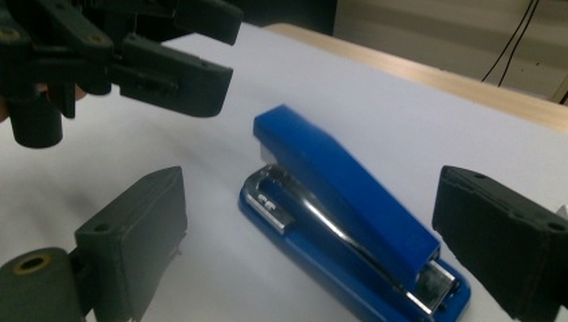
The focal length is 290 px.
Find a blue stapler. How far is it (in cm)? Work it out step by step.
Pixel: (322, 209)
Edges: (308, 270), (384, 189)
Size in the image = √((384 − 308)² + (270 − 189)²) = 111 px
Physical size ≈ 5.8 cm
Distance = focal length × physical size ÷ size in the image = 290 × 5.8 ÷ 111 = 15.2 cm
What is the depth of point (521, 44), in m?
1.075
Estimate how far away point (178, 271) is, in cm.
15.9
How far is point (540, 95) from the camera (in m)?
1.123
